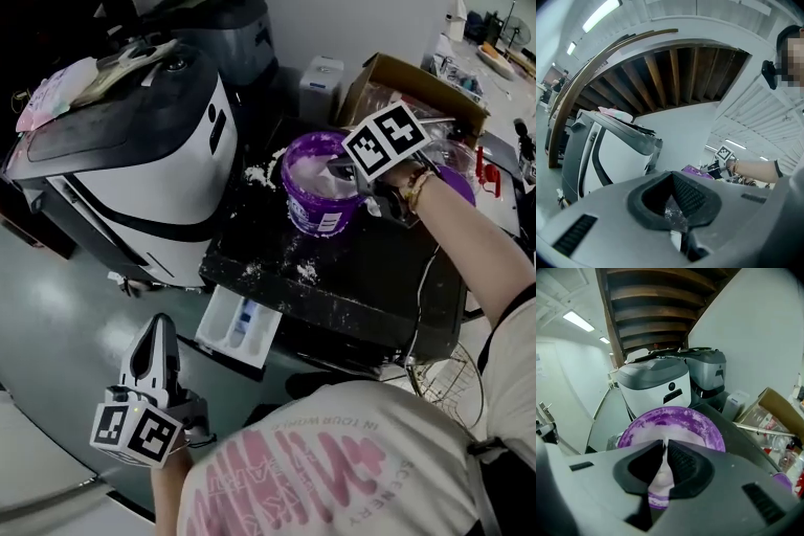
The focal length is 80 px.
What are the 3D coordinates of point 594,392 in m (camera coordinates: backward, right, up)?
(-1.887, -2.423, 0.303)

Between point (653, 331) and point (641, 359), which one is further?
point (653, 331)

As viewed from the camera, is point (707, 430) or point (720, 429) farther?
point (720, 429)

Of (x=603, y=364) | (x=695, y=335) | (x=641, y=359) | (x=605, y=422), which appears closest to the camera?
(x=641, y=359)

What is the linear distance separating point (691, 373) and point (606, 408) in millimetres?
2540

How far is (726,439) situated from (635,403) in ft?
1.549

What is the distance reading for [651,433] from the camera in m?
0.178

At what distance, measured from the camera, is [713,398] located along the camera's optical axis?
0.951 meters

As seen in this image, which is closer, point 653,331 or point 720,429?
point 720,429

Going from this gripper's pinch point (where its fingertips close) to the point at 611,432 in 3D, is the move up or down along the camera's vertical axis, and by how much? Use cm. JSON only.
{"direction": "down", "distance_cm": 56.4}

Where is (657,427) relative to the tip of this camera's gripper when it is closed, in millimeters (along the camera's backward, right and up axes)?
(-79, -17, -10)

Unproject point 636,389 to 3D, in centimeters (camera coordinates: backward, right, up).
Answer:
(-38.5, -17.4, 6.4)

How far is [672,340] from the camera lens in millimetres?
1311

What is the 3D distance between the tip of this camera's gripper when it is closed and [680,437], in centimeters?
9.4

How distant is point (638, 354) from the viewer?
53.4 centimetres

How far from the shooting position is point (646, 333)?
3.101 ft

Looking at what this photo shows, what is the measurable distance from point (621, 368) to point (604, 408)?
2.321 m

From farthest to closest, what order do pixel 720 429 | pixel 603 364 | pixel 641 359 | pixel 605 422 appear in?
1. pixel 603 364
2. pixel 605 422
3. pixel 641 359
4. pixel 720 429

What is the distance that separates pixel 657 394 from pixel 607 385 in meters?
3.930

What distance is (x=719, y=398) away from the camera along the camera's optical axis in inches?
40.56

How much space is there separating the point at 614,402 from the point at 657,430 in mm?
2720

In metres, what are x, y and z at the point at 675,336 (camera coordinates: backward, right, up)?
(-1.288, 0.125, 1.292)

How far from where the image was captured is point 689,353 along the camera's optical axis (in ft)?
2.519

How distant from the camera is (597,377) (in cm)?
226.3

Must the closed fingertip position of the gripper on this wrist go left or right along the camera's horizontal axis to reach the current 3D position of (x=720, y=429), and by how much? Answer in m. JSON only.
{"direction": "right", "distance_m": 0.212}

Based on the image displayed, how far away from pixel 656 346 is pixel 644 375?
3.726 feet

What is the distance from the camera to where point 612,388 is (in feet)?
11.189
